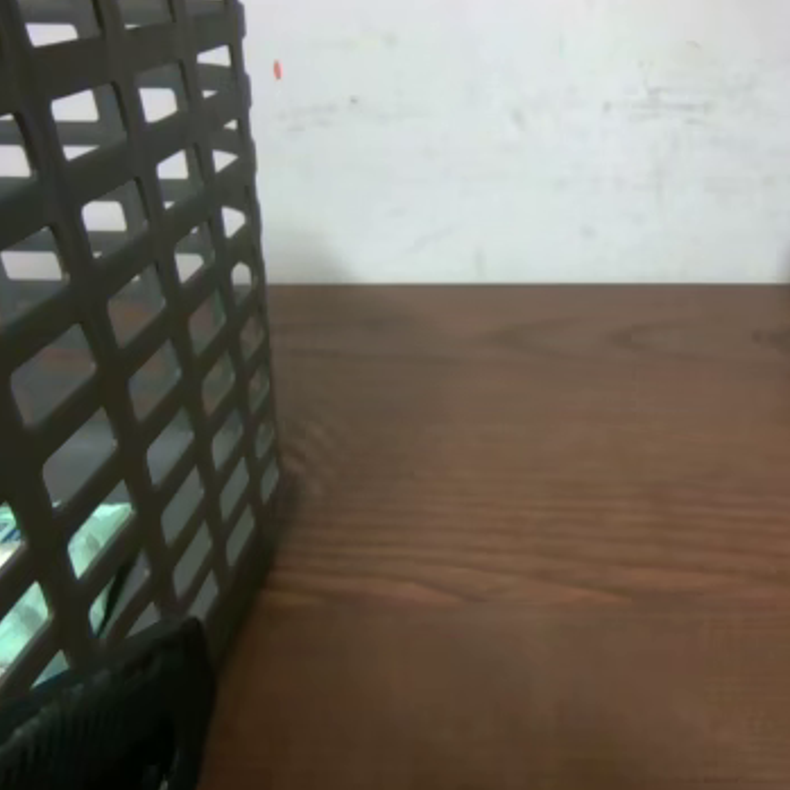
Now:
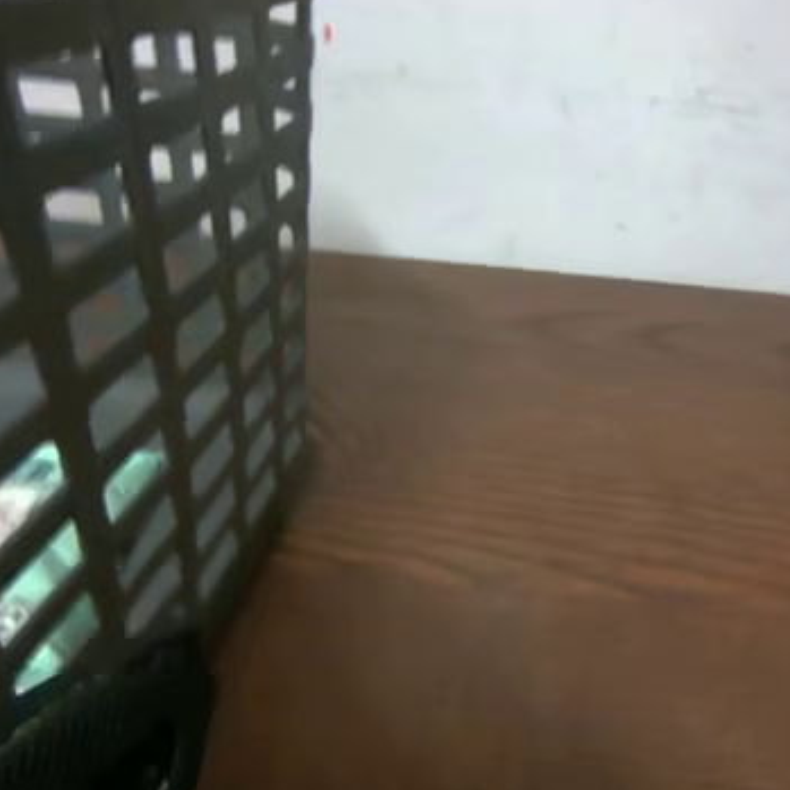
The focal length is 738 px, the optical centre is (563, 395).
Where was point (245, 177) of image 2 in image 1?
[189, 221]
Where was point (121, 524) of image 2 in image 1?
[89, 578]
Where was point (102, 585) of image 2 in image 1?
[76, 641]
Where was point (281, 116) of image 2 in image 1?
[223, 157]
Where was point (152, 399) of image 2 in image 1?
[111, 451]
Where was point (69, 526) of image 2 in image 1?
[32, 587]
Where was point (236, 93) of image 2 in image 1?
[172, 140]
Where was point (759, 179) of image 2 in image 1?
[719, 173]
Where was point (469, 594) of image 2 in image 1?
[459, 612]
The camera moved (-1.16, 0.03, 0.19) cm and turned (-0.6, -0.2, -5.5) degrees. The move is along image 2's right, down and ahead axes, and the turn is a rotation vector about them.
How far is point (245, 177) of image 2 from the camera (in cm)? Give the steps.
Match in image 1: (189, 221)
Lens distortion: small
Corrected for the turn = (189, 221) rotated by (0.6, 0.2, 5.5) degrees = (210, 178)
Parallax in x = 210 - 245 = -35 px
Pixels from centre = 210 - 563 = -353 px
Depth = (focal length × move right - pixels from centre × move ahead) / parallax = (738 × (-1.16) - (-353) × 0.19) / (-35) = (-856.08 - (-67.07)) / (-35) = -789.01 / (-35) = 22.5 cm
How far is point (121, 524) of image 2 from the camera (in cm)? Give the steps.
Match in image 1: (89, 578)
Lens distortion: small
Corrected for the turn = (89, 578) rotated by (0.6, 0.2, 5.5) degrees = (79, 524)
Parallax in x = 79 - 121 = -42 px
Pixels from centre = 79 - 563 = -484 px
Depth = (focal length × move right - pixels from centre × move ahead) / parallax = (738 × (-1.16) - (-484) × 0.19) / (-42) = (-856.08 - (-91.96)) / (-42) = -764.12 / (-42) = 18.2 cm
